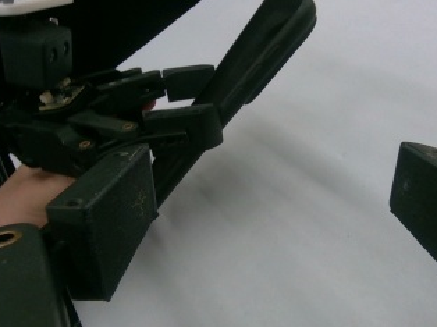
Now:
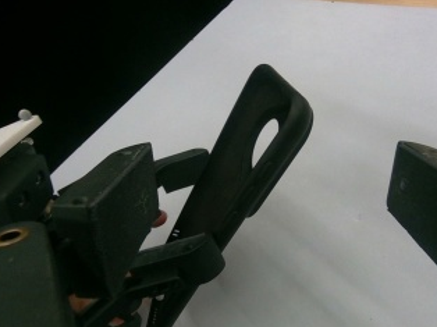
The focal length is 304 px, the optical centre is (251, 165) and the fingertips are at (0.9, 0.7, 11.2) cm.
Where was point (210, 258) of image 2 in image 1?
[214, 127]
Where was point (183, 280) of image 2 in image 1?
[188, 139]
